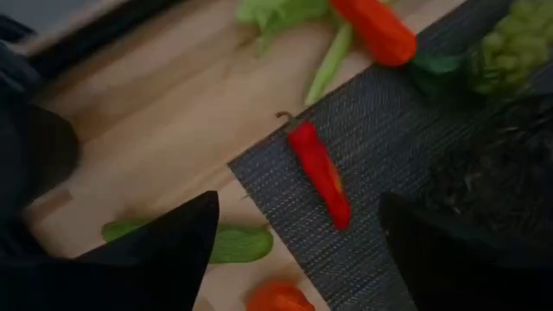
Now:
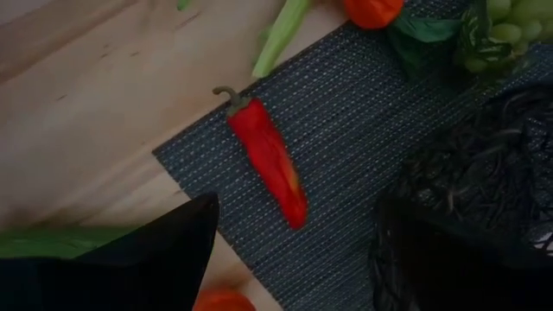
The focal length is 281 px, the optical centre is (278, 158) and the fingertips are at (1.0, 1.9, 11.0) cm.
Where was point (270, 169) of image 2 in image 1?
[319, 176]
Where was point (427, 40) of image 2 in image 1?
[439, 71]
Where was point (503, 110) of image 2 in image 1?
[505, 123]
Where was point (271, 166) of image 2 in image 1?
[320, 173]
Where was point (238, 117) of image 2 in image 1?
[294, 134]
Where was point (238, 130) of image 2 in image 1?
[294, 144]
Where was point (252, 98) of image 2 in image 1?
[305, 120]
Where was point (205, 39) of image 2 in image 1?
[269, 79]
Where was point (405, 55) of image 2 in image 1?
[424, 85]
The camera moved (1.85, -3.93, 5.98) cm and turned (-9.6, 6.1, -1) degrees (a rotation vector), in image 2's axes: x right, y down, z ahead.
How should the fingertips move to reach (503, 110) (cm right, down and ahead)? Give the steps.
Match in image 1: (505, 123)
Lens distortion: small
Without the rotation = (505, 123) rotated by (9.6, -6.1, 1) degrees = (467, 82)
Parallax in x = 467 - 503 = -36 px
Pixels from centre = 467 - 278 = 189 px
Depth = (focal length * move right - pixels from centre * move ahead) / parallax = (281 * 1.85 - 189 * 5.98) / (-36) = (519.85 - 1130.22) / (-36) = -610.37 / (-36) = 17.0 cm
Right of the camera ~ 13.8 cm
Down from the camera ~ -2.9 cm
From the fingertips = (right, down, depth) - fingertips = (13.8, -2.9, 17.0) - (1.0, 1.9, 11.0) = (12.8, -4.8, 6.0) cm
Between the fingers? no
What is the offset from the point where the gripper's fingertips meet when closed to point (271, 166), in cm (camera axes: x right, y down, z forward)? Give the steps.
Match in image 1: (320, 173)
Lens distortion: small
Without the rotation = (320, 173) rotated by (9.6, -6.1, 1) degrees = (290, 126)
Parallax in y = 126 - 166 = -40 px
Pixels from centre = 126 - 158 = -32 px
Depth = (focal length * move down - pixels from centre * move ahead) / parallax = (281 * (-3.93) - (-32) * 5.98) / (-40) = (-1104.33 - (-191.36)) / (-40) = -912.97 / (-40) = 22.8 cm
Right of the camera = (x - centre x) * depth / focal length = (271 - 278) * 22.8 / 281 = -0.6 cm
Down from the camera = (y - centre y) * depth / focal length = (166 - 158) * 22.8 / 281 = 0.6 cm
From the fingertips = (right, down, depth) - fingertips = (-0.6, 0.6, 22.8) - (1.0, 1.9, 11.0) = (-1.6, -1.3, 11.8) cm
Between the fingers? no
